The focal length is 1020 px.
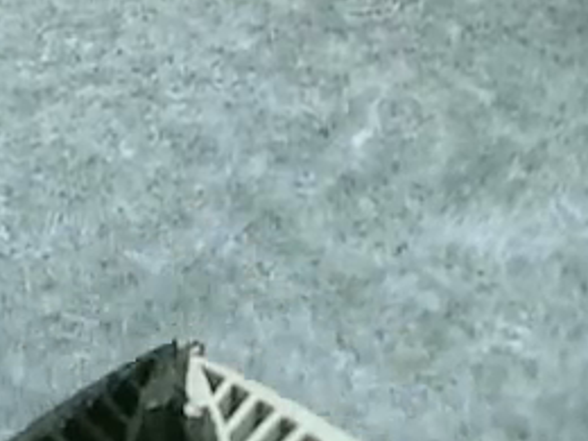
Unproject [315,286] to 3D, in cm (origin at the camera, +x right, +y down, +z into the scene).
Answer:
(0.3, 1.0, 15.9)

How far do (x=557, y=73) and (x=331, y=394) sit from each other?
0.217 ft

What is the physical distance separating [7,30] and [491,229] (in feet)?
0.286

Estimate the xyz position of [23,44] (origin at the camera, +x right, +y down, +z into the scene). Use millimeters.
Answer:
(-46, -30, 170)

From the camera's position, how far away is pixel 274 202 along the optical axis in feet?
0.536

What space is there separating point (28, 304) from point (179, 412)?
0.047 m

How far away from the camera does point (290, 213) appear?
16.3cm

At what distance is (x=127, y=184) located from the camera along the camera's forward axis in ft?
0.536

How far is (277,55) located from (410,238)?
3.8 cm

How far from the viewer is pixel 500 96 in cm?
17.1

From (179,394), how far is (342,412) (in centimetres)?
3.9

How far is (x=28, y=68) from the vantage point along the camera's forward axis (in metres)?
0.169

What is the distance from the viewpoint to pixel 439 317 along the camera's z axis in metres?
0.159

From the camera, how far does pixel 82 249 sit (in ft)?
0.524

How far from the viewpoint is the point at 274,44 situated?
0.565 ft

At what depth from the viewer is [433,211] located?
0.164m

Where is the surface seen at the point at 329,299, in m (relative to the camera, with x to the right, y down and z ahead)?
(0.005, 0.012, 0.159)
